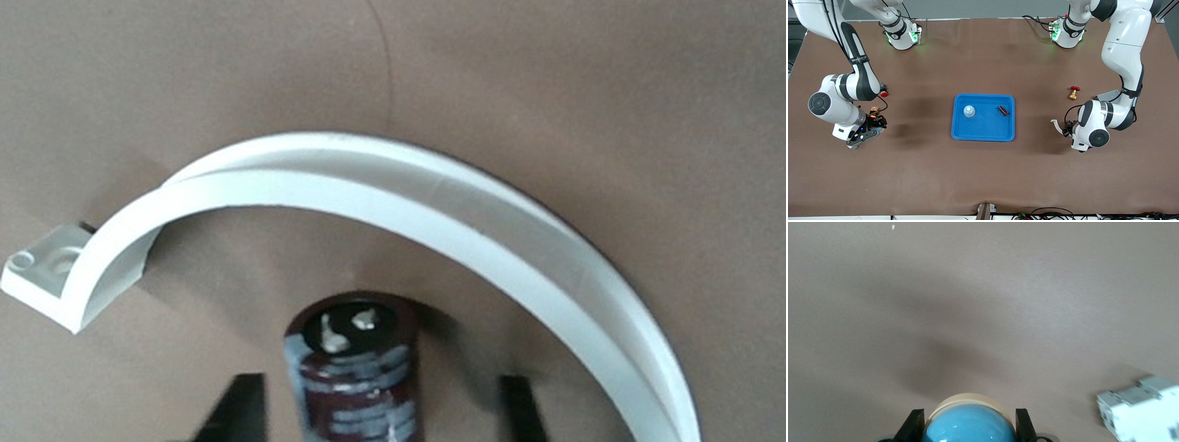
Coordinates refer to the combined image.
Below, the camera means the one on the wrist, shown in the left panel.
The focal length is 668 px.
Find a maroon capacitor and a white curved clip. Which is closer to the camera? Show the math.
Maroon capacitor: pixel (364, 422), depth ~ 14.4 cm
White curved clip: pixel (433, 205), depth ~ 11.8 cm
Compare the depths: 11.8 < 14.4
Answer: white curved clip
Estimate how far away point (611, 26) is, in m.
0.116
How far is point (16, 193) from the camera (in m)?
0.188
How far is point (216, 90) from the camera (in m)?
0.150
